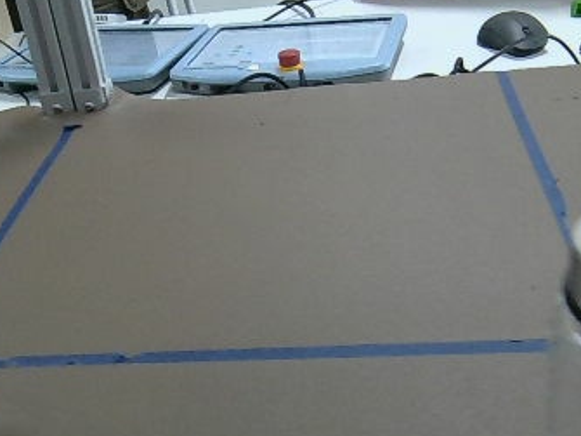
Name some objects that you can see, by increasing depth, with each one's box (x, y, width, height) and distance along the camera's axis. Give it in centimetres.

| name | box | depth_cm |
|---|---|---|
| black computer mouse | [477, 10, 71, 47] | 104.1 |
| blue tablet device | [170, 14, 238, 82] | 109.9 |

